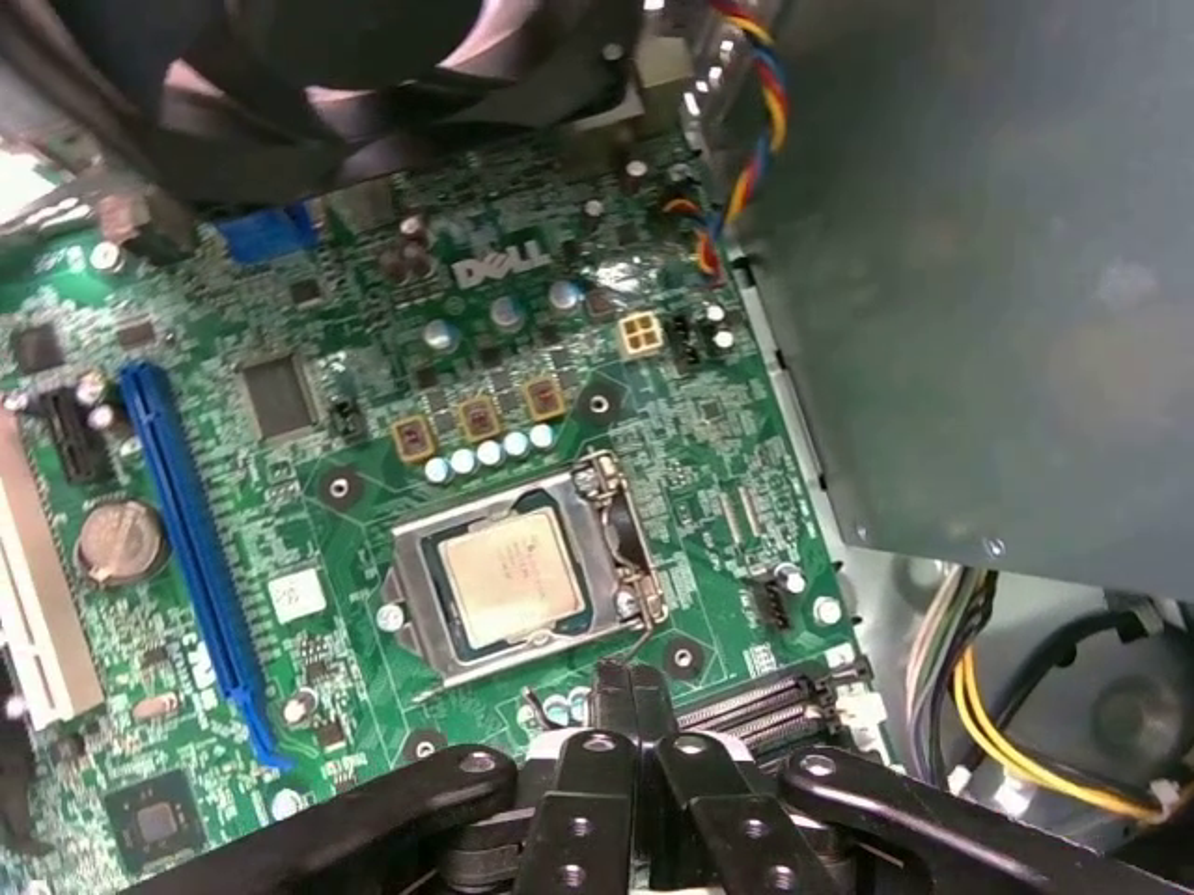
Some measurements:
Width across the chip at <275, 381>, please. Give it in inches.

0.6 in

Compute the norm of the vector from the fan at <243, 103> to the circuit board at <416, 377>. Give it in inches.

3.3 in

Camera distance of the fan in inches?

5.4 in

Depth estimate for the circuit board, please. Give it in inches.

8.1 in

